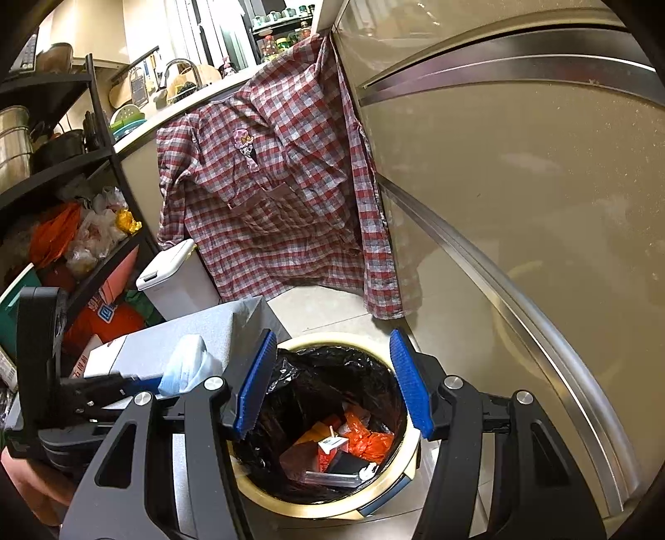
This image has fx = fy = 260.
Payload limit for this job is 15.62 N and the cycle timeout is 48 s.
[request] Estimate how far the spot located at (x=330, y=447) lies from pixel (x=369, y=400) in the physical scene. Roughly is fine. Write numbers in words.
[reply] one hundred thirteen millimetres
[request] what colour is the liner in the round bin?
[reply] black
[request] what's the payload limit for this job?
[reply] 15.62 N
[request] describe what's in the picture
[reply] A two-fingered gripper is over an open trash bin in a small kitchen, with a checked shirt hanging from the counter, a cluttered black shelf on the left and a shiny beige panel on the right.
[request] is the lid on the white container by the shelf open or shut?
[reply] The lid is shut.
